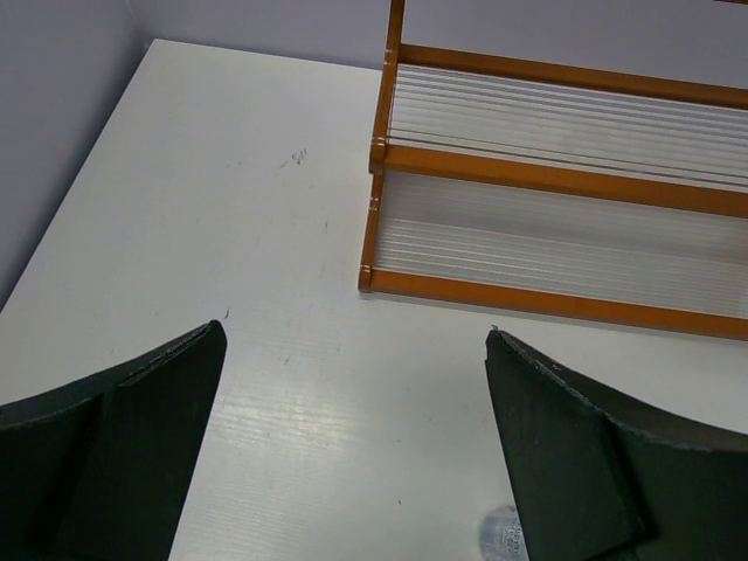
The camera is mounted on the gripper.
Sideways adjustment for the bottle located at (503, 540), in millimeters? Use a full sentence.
In the left-right direction, the bottle located at (503, 540) is displaced from the claw by 117 millimeters to the right.
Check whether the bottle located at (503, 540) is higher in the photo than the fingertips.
No.
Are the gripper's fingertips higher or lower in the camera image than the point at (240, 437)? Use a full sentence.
The gripper's fingertips are higher in the camera image.
